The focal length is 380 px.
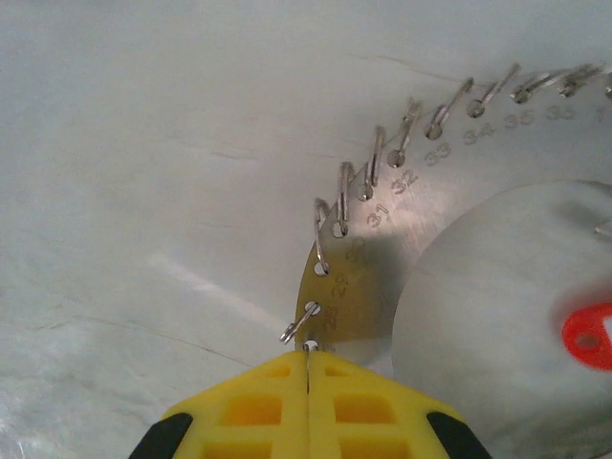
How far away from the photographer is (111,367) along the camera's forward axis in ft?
0.564

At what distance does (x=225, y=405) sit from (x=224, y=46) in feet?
0.363

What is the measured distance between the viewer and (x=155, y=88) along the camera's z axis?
0.442 feet

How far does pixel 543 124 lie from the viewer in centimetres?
10.3

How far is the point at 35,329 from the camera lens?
0.178 m

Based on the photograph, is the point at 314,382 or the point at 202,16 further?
the point at 202,16

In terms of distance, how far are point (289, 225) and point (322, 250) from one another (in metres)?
0.025

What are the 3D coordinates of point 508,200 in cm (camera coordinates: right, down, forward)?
(6.4, -0.9, 11.6)

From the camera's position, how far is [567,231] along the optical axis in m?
0.114

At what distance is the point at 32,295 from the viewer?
17.3cm

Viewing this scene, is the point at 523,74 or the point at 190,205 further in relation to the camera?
the point at 190,205

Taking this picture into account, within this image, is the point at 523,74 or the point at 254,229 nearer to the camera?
the point at 523,74

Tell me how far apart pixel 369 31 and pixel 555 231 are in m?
0.084

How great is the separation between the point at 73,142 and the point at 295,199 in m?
0.093

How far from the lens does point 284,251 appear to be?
5.42 inches

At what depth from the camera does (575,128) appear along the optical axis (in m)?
0.102

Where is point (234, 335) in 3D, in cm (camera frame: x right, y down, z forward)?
(-2.7, 4.2, 15.1)

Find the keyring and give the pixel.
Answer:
(382, 277)
